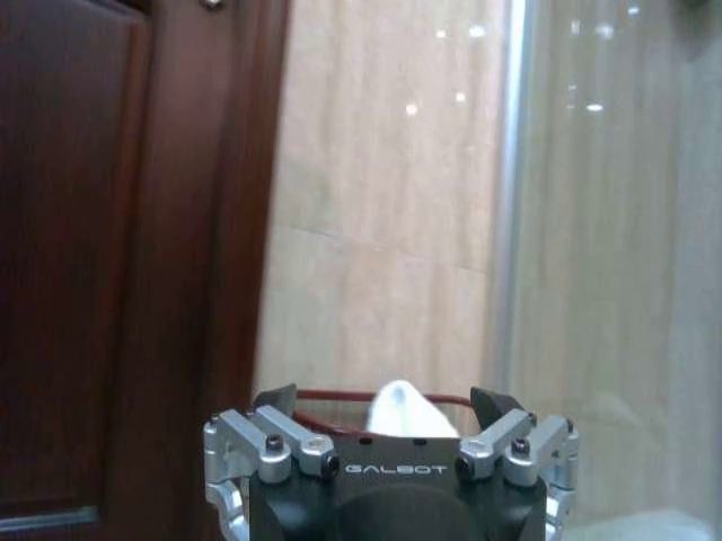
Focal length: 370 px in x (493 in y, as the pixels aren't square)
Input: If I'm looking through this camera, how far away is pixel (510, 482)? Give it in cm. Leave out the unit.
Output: 13.1
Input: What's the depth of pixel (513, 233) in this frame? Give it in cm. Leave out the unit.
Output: 83.8
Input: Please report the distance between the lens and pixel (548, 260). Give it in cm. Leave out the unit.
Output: 89.3
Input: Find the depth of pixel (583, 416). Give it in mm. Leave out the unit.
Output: 934
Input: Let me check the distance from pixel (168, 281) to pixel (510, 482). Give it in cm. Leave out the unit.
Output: 65.4
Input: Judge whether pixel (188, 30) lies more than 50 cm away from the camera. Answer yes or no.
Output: yes
